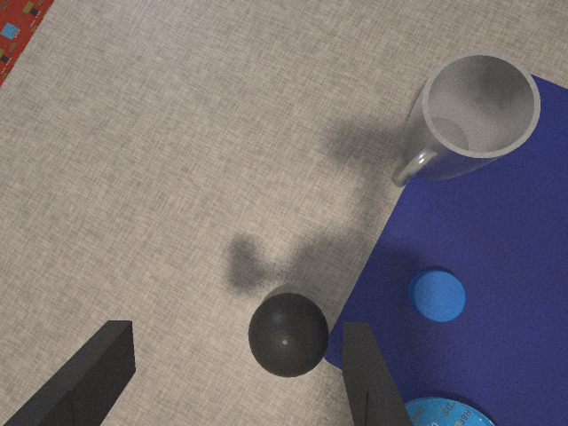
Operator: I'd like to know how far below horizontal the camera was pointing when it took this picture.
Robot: 81 degrees
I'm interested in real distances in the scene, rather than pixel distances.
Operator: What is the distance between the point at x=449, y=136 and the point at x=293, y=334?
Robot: 22.9 cm
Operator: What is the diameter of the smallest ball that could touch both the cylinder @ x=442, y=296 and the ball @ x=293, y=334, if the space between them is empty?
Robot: 7.5 cm
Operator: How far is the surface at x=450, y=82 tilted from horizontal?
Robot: 88 degrees
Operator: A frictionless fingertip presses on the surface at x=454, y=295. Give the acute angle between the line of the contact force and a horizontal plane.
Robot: 90 degrees
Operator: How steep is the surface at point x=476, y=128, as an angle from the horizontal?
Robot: 84 degrees
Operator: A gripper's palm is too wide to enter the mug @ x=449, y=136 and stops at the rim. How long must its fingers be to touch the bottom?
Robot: 9.8 cm
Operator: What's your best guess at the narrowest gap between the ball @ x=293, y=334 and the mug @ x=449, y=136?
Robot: 11.7 cm
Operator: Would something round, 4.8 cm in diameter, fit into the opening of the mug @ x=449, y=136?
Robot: yep
